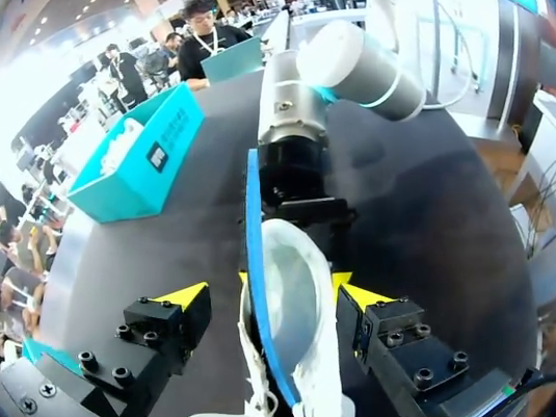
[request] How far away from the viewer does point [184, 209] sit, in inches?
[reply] 15.8 in
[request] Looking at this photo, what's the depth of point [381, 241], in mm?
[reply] 258 mm
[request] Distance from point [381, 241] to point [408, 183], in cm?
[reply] 10.9 cm
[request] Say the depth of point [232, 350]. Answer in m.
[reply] 0.231 m
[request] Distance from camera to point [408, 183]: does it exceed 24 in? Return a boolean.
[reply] false
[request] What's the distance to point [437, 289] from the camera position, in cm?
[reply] 19.9 cm
